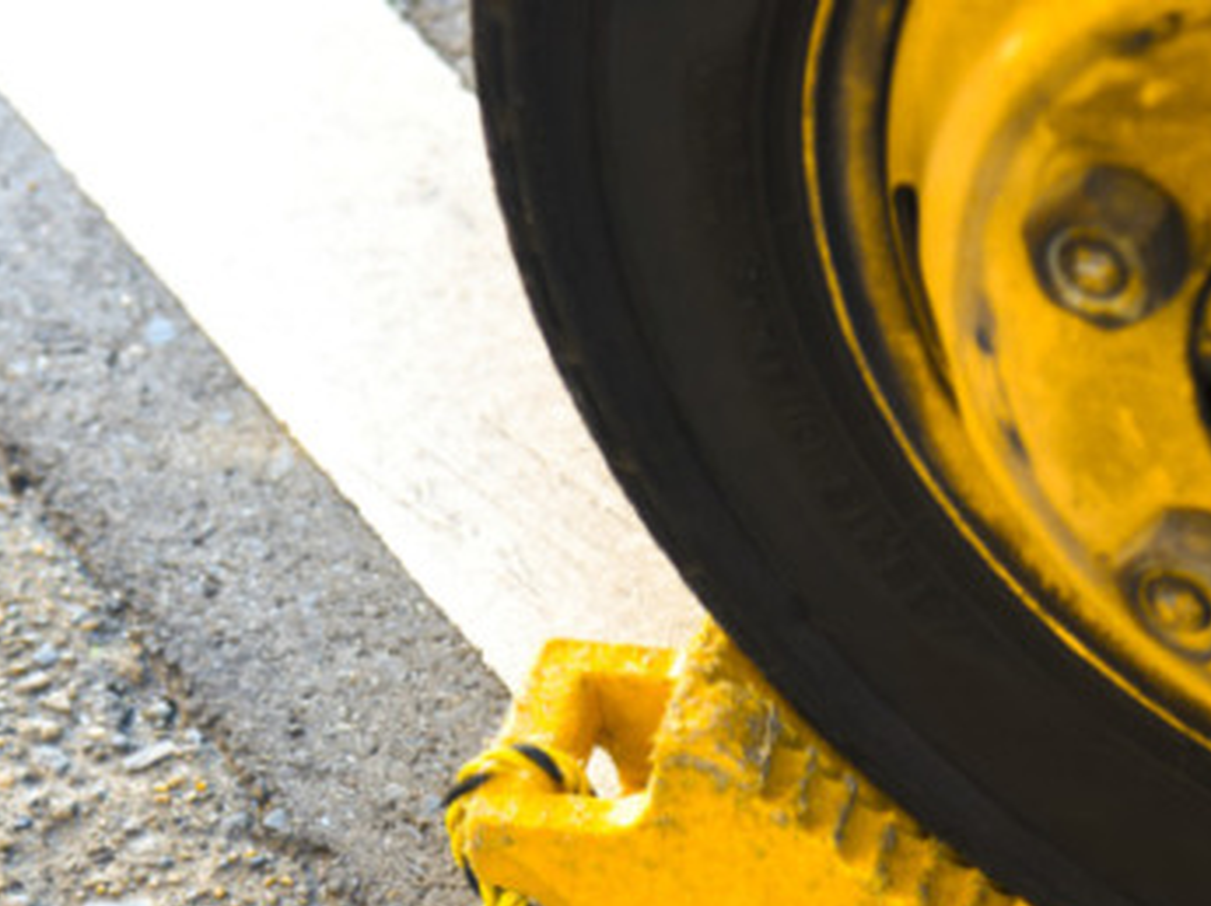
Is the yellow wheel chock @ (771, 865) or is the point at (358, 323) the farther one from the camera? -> The point at (358, 323) is the farther one.
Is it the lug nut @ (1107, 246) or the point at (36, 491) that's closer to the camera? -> The lug nut @ (1107, 246).
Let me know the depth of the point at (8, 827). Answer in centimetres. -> Depth: 130.6 cm.
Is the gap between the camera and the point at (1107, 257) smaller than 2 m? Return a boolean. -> true
